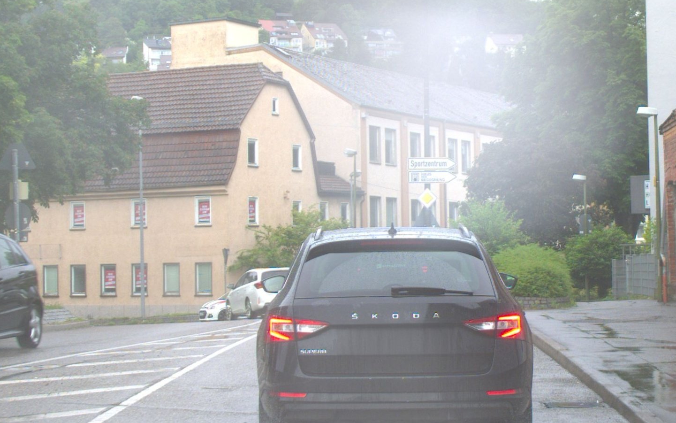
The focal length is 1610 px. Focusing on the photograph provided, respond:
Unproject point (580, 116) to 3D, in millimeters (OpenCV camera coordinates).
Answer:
(11541, -4492, 76811)

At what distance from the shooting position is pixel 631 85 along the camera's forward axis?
248 ft

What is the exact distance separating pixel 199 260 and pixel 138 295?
3.84 m

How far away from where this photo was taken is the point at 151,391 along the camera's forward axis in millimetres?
14782

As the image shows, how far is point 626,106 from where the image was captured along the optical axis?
2962 inches

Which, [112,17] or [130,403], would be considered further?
[112,17]

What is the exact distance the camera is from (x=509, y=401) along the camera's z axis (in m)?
9.30

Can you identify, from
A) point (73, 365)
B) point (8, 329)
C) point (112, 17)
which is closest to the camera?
point (73, 365)

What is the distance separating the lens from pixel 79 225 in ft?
255

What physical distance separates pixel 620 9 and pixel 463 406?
6972cm

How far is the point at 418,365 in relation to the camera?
9.23 meters

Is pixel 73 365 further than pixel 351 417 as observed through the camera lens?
Yes

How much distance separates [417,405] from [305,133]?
68.9m

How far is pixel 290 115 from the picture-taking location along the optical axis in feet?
252

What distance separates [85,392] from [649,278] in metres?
30.7

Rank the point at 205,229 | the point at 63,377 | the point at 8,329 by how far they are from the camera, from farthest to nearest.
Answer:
1. the point at 205,229
2. the point at 8,329
3. the point at 63,377

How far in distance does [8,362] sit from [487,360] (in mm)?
10279

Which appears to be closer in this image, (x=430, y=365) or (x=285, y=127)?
(x=430, y=365)

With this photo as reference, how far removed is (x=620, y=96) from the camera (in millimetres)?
76080

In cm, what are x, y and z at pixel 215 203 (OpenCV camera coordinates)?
(-566, -36, 7397)

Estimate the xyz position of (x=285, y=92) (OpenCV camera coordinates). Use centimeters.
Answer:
(-249, -560, 7641)

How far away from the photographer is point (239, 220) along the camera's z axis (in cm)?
7318

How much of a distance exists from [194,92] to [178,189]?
5.69 metres
